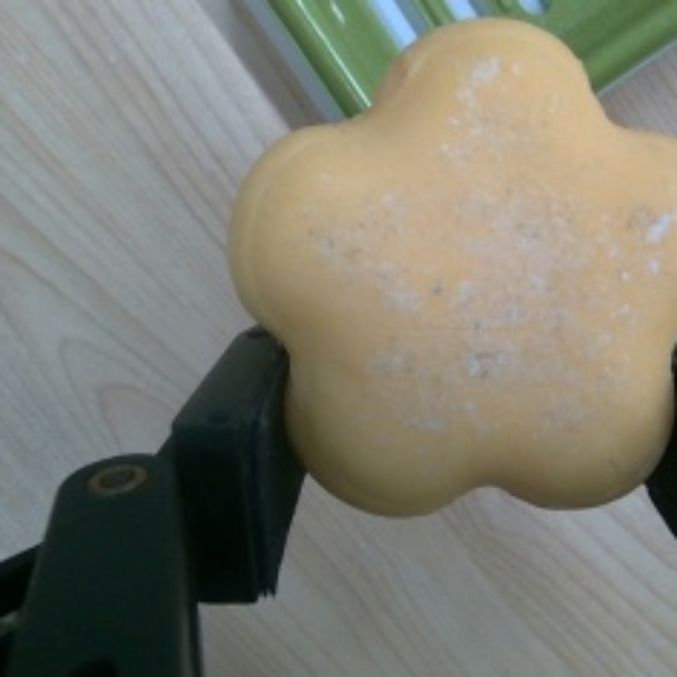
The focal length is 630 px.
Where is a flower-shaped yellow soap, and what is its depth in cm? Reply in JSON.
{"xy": [486, 236], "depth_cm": 7.0}
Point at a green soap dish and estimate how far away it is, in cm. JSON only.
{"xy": [337, 35], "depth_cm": 13.1}
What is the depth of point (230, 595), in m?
0.07
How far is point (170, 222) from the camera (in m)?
0.16
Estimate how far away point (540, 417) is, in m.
0.07
